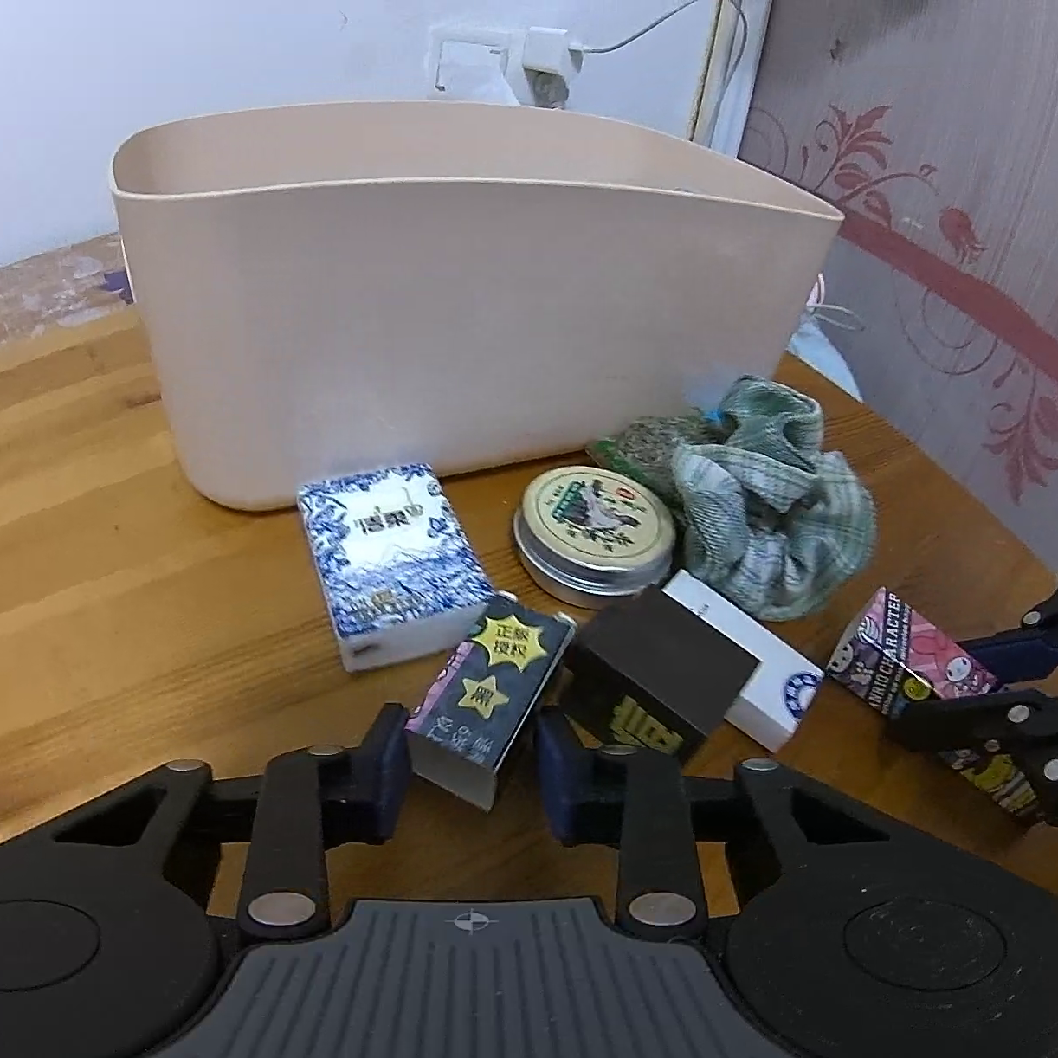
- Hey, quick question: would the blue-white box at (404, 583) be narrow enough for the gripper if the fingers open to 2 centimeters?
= No.
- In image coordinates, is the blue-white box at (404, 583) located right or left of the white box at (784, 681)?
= left
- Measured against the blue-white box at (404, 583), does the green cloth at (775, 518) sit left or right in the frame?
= right
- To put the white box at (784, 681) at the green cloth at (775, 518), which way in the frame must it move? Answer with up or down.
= up
